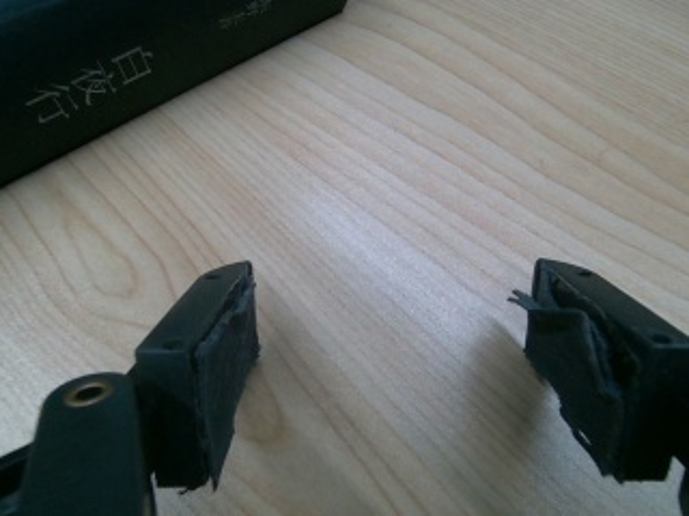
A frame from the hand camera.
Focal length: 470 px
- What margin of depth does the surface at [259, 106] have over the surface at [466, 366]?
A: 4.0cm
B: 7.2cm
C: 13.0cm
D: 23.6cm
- A
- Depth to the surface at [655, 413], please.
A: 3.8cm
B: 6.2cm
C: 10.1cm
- B
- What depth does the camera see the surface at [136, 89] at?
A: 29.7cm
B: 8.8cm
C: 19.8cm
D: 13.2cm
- D
